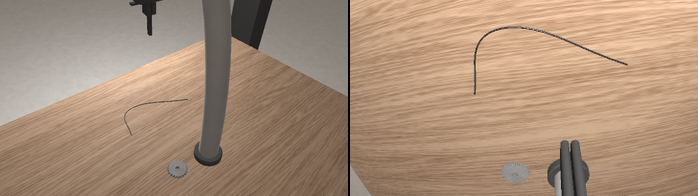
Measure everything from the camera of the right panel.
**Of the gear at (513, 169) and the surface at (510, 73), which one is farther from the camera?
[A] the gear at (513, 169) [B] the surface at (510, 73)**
A

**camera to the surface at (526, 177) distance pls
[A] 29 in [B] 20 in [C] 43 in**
B

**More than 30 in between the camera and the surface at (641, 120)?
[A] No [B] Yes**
A

